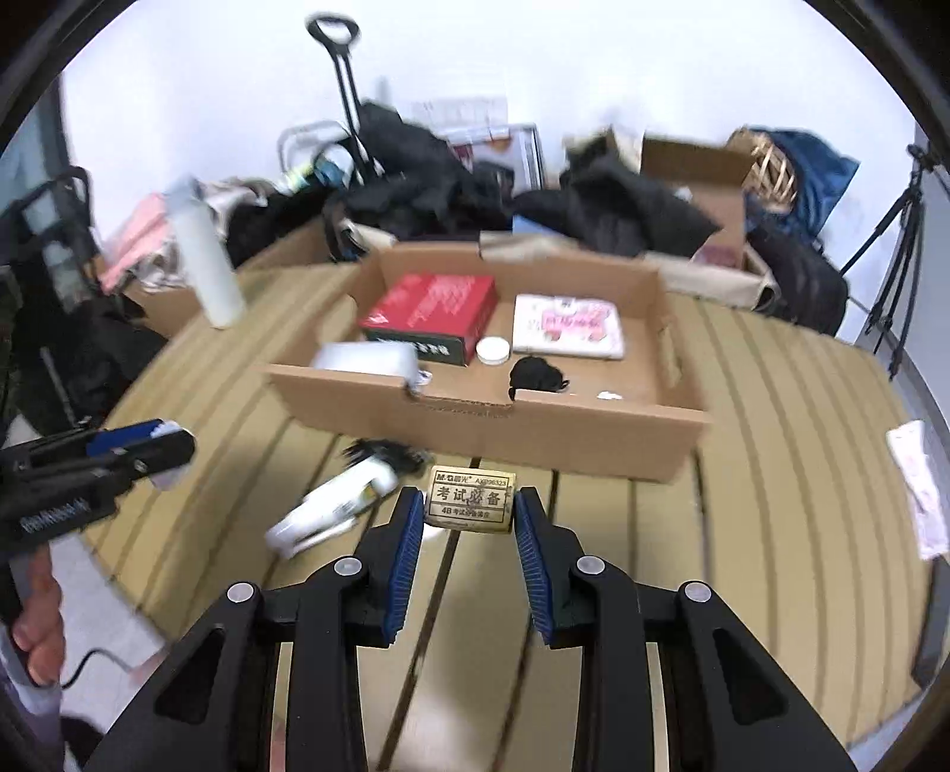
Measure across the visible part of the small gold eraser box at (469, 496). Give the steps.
Physical size: about 2.2 cm
Endpoints: (467, 531), (472, 468)
Apparent size = sqrt((472 - 467)^2 + (531 - 468)^2) = 63 px
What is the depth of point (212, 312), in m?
0.417
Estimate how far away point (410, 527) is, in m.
0.096
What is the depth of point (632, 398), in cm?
28.8
